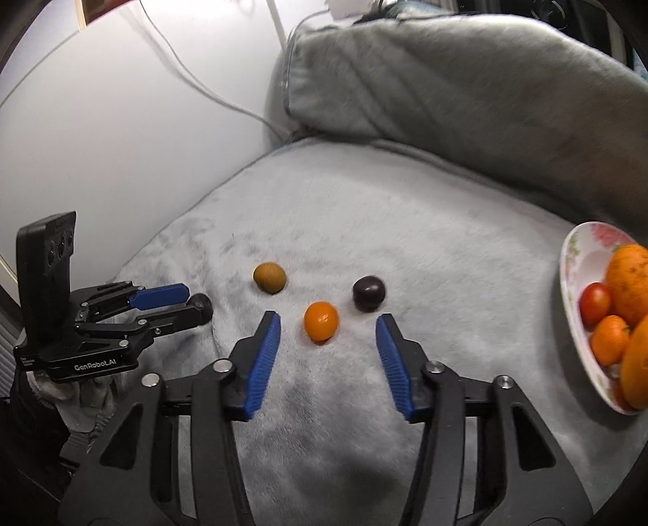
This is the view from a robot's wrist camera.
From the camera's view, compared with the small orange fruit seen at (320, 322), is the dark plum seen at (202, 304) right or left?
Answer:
left
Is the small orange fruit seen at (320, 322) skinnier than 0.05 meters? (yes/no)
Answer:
yes
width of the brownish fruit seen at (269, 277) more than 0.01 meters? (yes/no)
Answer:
yes
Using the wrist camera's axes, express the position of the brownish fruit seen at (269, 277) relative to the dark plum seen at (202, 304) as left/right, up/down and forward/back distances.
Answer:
right 0.061 meters, up 0.025 meters and forward 0.004 meters
